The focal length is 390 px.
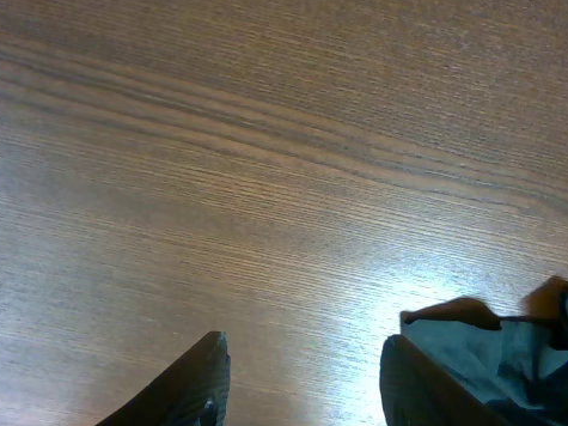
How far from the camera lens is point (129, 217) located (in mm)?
266

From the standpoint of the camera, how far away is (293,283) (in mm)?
274

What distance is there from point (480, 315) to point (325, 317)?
11.2 centimetres

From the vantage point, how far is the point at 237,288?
0.278 m

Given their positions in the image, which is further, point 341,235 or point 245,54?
point 341,235

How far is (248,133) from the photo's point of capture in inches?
9.69

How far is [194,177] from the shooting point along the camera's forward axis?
0.840 feet

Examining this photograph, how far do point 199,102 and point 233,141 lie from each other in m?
0.032

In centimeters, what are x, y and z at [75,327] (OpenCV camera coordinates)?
(-15.3, 8.4, 29.3)

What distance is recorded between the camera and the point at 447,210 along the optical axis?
253mm

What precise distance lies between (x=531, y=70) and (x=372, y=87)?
0.318 feet

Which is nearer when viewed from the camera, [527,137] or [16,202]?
[527,137]

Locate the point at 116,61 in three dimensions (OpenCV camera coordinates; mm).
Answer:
(-101, -92, 238)

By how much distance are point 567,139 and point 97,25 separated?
29.7 cm

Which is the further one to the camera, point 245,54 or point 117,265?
point 117,265

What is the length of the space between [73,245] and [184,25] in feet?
0.541

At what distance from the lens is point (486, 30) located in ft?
0.724

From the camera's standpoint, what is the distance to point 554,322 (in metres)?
0.273

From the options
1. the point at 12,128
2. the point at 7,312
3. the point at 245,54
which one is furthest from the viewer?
the point at 7,312

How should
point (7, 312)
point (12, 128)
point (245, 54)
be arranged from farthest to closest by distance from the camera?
1. point (7, 312)
2. point (12, 128)
3. point (245, 54)

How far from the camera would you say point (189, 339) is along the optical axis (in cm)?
29.2

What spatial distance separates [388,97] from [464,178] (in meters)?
0.073

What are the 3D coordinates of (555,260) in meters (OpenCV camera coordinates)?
(0.189, 0.033, 0.259)
